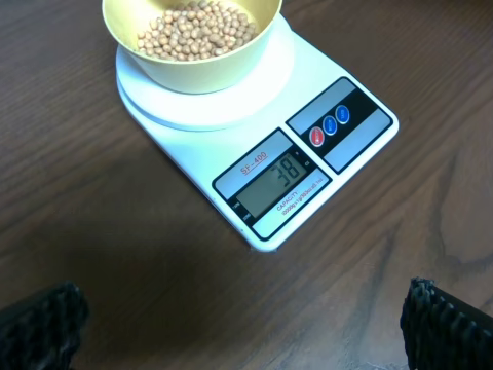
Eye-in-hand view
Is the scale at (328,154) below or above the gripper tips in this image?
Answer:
In the image, the scale at (328,154) is above the gripper tips.
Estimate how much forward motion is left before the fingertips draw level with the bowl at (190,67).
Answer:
Estimated 14.0 cm.
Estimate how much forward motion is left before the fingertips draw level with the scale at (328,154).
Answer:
Estimated 15.8 cm.
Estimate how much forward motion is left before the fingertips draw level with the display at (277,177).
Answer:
Estimated 14.2 cm.
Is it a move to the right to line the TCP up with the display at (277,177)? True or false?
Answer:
true
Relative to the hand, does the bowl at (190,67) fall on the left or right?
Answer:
Left, that's it.
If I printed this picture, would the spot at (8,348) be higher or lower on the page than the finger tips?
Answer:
The spot at (8,348) is lower in the picture.
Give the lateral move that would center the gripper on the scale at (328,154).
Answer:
Just about 6.0 cm right.
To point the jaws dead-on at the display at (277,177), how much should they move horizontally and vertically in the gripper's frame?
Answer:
Shift 2.2 cm right and 2.6 cm down.
